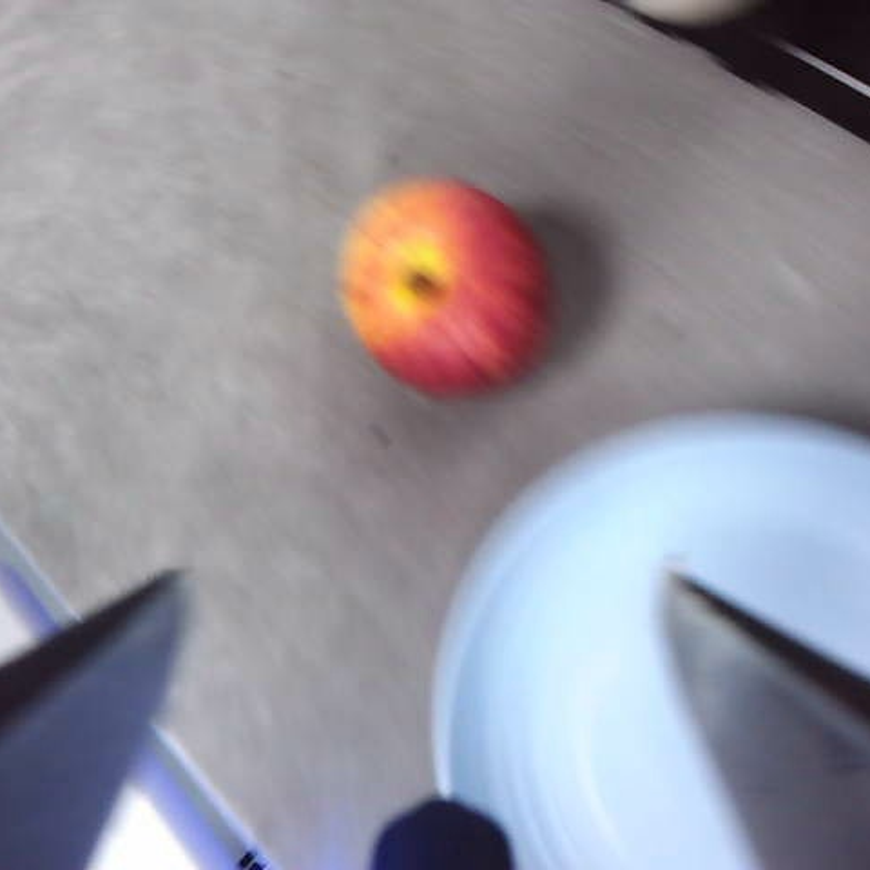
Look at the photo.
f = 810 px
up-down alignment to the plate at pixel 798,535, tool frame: down 0.058m
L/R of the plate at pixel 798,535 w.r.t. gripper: right
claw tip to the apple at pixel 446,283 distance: 0.167m
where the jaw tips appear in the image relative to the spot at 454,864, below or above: above
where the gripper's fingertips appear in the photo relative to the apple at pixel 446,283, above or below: below
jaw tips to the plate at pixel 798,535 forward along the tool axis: 0.125m
